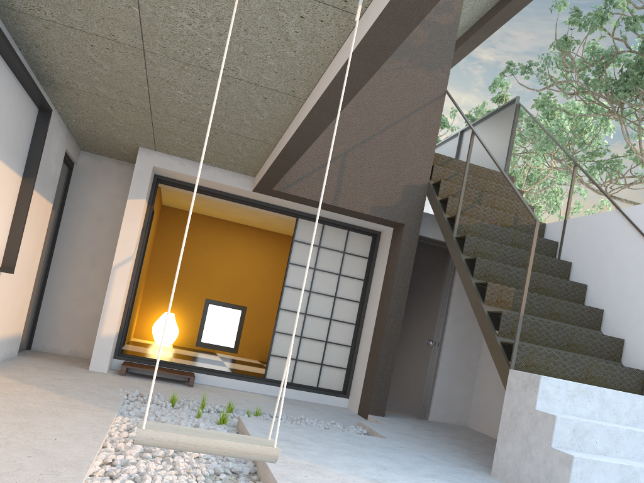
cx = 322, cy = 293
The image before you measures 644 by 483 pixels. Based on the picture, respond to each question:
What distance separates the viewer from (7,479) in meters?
2.13

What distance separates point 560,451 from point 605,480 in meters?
0.28

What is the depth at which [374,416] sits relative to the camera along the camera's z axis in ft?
18.3

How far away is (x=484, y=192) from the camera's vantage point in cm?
571

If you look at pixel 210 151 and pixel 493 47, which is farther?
pixel 493 47

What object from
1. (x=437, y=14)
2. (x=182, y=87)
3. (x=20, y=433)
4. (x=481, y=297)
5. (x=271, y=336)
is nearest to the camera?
(x=20, y=433)

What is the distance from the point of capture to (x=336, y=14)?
247 centimetres

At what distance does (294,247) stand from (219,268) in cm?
277

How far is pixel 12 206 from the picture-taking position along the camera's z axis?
4.06m

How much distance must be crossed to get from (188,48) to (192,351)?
18.3 feet

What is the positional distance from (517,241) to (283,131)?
2.51m

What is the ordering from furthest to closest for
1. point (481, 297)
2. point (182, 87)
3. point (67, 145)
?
1. point (67, 145)
2. point (481, 297)
3. point (182, 87)

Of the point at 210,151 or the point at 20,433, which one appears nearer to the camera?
the point at 20,433

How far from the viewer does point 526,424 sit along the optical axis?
3.52m

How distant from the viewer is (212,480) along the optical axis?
2.81m

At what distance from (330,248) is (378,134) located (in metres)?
1.38

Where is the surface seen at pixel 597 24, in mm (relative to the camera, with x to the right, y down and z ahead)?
(3105, -3030, 6251)

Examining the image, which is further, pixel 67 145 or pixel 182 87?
pixel 67 145

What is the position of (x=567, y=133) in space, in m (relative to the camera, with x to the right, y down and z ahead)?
(3.54, -2.31, 8.01)

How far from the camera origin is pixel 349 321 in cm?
638

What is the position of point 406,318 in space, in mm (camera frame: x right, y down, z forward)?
(941, 273, 6177)

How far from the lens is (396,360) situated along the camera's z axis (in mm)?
6139

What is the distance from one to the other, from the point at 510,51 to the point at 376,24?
61.8 ft
